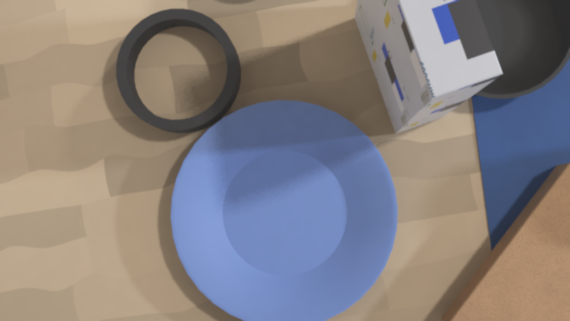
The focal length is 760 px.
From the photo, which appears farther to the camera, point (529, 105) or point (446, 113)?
point (529, 105)

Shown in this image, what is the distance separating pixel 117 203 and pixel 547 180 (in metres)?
0.327

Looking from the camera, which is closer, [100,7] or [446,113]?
[446,113]

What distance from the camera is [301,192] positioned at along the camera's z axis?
0.581 meters

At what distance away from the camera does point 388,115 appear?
0.586m

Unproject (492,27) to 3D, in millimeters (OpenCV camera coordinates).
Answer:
(157, -101, 580)

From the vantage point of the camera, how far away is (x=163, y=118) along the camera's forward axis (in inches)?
22.42

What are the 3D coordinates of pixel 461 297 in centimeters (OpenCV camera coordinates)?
(13.0, 10.0, 56.0)

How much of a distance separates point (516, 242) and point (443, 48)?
21.1 cm

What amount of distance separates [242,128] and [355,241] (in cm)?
12.1

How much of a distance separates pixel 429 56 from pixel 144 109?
0.839ft

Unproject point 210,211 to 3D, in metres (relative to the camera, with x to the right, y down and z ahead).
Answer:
(-0.057, 0.039, 0.580)

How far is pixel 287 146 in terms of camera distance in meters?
0.582

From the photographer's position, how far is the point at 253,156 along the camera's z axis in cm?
58.4

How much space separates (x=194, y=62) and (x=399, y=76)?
18.9 centimetres

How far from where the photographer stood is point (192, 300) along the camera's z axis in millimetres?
585

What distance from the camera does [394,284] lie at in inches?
22.76

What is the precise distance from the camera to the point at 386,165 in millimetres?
563

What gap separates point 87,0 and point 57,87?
0.073 metres

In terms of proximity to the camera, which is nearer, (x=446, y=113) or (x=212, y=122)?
(x=446, y=113)

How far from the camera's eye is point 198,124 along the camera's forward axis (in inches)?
22.36
